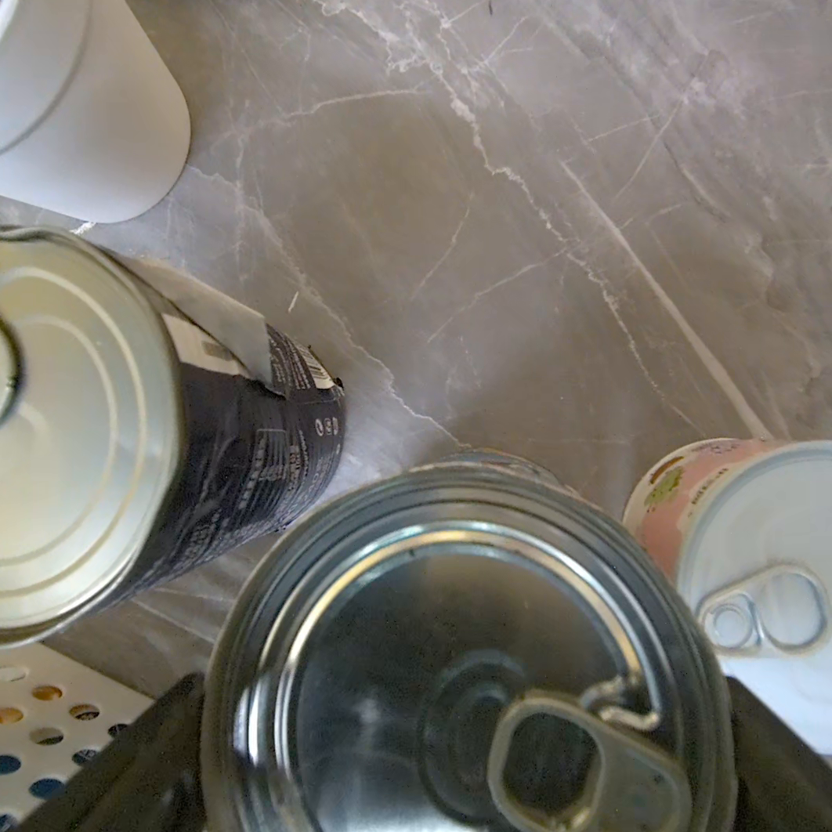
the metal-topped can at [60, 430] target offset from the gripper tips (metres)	0.074 left / 0.039 up / 0.023 forward
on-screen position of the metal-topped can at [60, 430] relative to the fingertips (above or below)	above
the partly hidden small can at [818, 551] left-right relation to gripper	right
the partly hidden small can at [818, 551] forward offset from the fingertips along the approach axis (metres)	0.041
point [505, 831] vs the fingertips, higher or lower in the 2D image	lower
